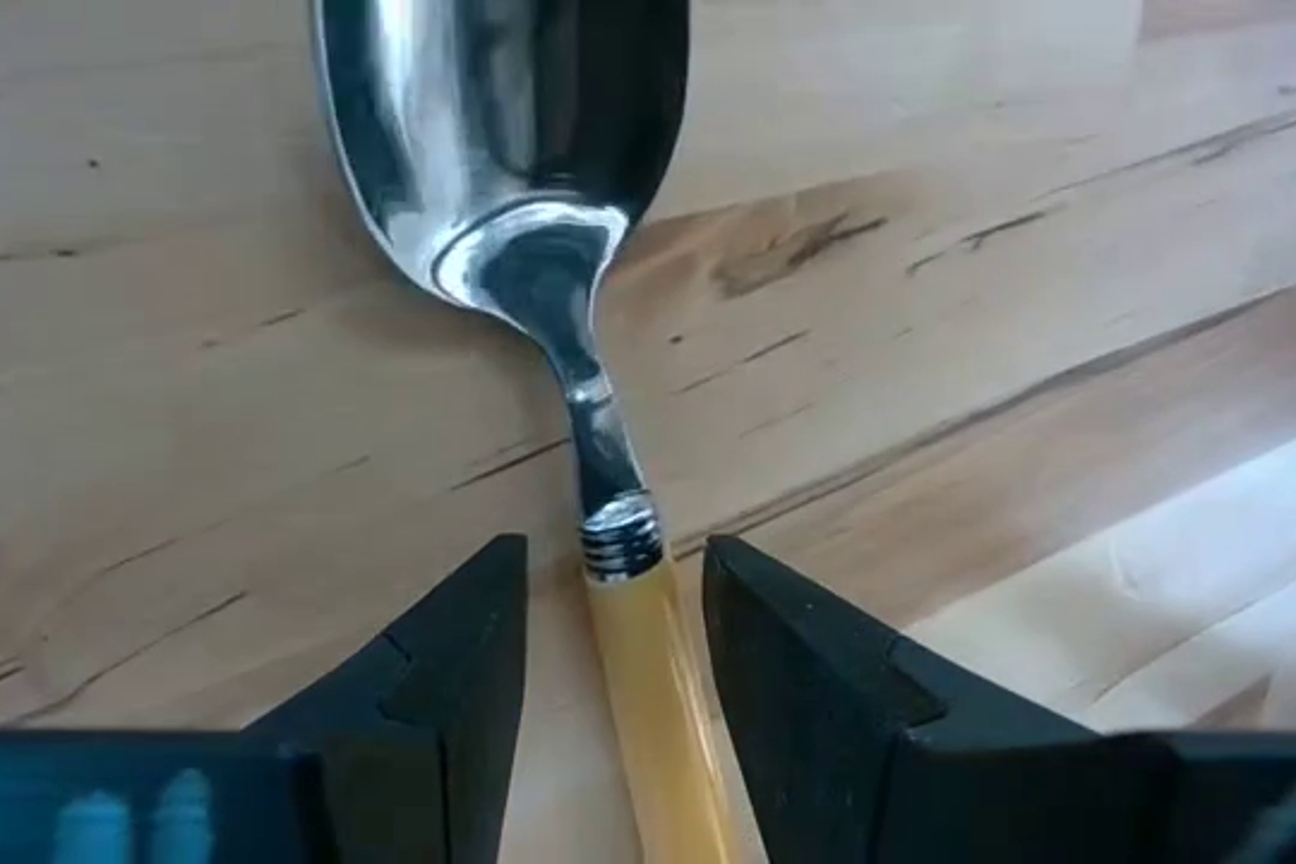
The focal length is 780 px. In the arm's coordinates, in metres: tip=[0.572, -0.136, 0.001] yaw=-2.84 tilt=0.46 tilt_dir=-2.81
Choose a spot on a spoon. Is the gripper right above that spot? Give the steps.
Spoon: pixel (502, 99)
Spot straight below the gripper: (625, 574)
Offset right in the image ≈ -0.017 m
Offset up in the image ≈ 0.061 m
Image right, in the arm's axes = (cos(yaw), sin(yaw)) = (cos(-2.84), sin(-2.84)) = (-0.955, -0.297)
Image up, in the arm's axes = (-sin(yaw), cos(yaw)) = (0.297, -0.955)
Move = offset right × image right + offset up × image up = -0.017 × (-0.955, -0.297) + 0.061 × (0.297, -0.955) = (0.034, -0.053) m
New position = tip + move = (0.572, -0.136) + (0.034, -0.053) = (0.606, -0.189) m
Length of the move = √(0.034² + (-0.053)²) = 0.063 m
Lined up (within 0.02 m)? 0.063 ≥ 0.02, so no
